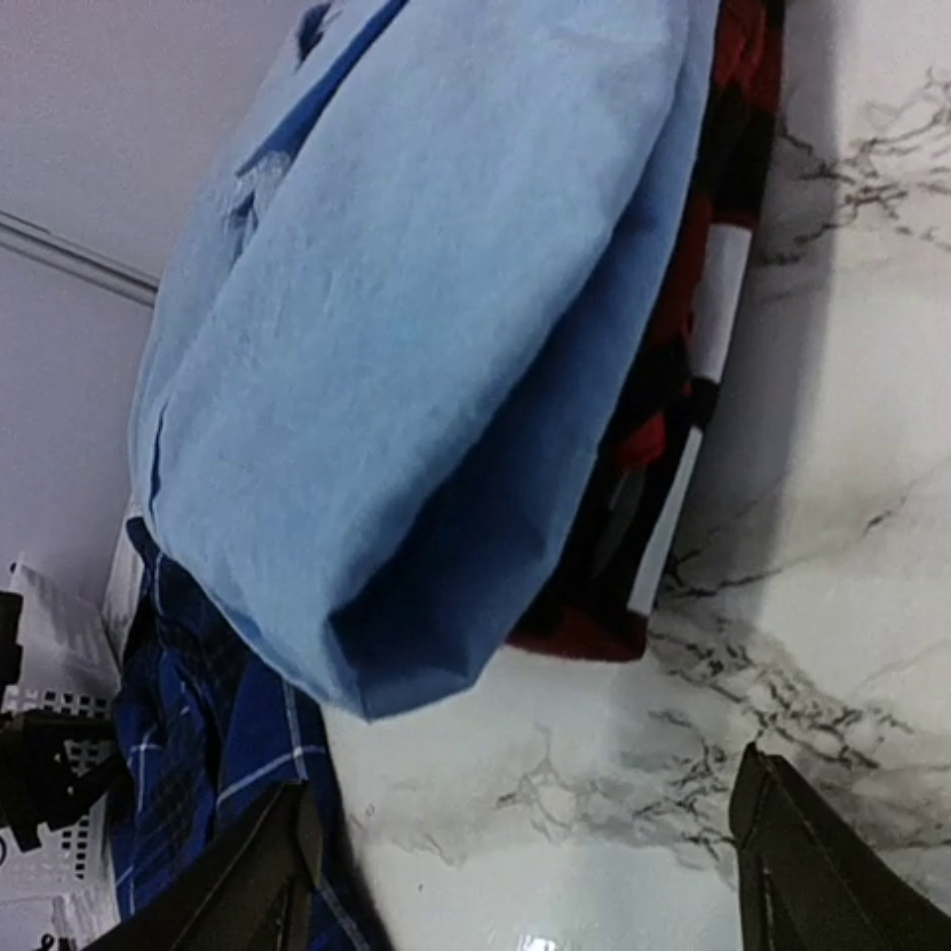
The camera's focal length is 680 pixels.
Report fingertip-to-plaid cloth at (199, 777) range. Roughly is fine.
0.21m
